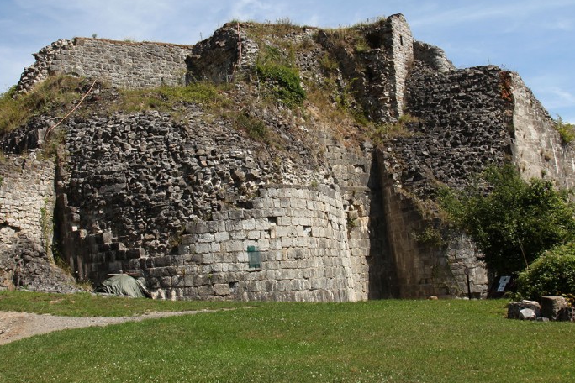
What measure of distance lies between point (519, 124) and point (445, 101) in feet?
8.45

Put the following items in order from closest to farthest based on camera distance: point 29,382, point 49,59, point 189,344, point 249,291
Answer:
point 29,382
point 189,344
point 249,291
point 49,59

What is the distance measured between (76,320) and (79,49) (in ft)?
48.4

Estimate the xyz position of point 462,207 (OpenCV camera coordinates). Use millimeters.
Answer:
(5075, 445, 25652)

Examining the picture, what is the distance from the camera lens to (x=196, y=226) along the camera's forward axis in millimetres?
23192

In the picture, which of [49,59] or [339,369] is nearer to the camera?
[339,369]

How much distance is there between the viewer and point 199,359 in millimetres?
13620

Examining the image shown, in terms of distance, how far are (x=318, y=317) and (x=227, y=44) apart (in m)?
14.2

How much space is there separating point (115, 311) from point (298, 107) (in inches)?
441

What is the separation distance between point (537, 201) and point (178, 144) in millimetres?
9958

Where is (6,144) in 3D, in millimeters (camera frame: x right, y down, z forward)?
(-8648, -1435, 26667)

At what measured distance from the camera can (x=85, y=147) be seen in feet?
82.1

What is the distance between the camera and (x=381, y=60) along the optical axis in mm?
30613

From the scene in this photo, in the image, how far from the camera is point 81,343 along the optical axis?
15.1 m

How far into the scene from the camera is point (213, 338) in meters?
15.5

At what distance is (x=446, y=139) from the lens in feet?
95.2

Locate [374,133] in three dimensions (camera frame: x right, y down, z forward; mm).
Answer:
(2931, -1977, 29693)

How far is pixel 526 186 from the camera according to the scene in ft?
81.2

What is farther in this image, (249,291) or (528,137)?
(528,137)

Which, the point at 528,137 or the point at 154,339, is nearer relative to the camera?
the point at 154,339

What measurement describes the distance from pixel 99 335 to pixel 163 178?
8.43 meters

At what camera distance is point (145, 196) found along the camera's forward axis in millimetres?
23685

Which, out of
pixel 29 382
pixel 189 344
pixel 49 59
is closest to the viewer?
pixel 29 382
